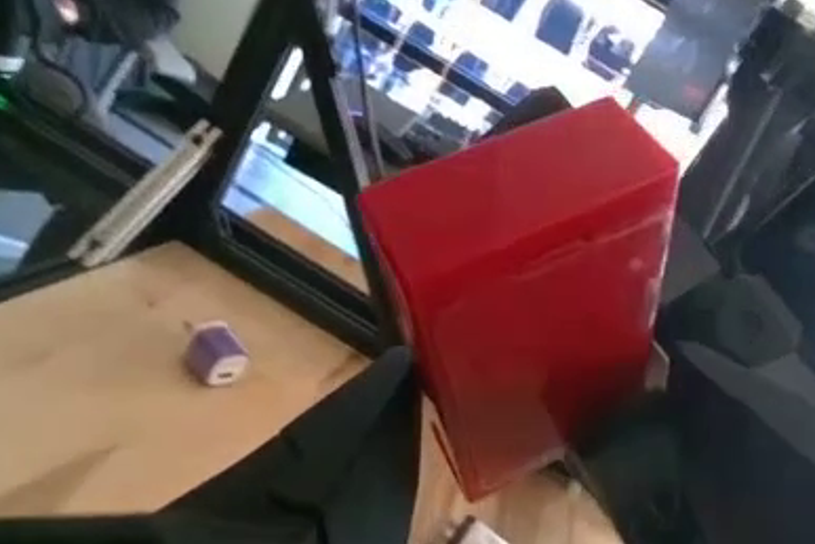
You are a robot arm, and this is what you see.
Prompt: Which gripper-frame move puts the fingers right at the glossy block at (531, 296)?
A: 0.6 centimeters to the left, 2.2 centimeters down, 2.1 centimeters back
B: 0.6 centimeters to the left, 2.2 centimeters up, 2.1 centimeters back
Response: B

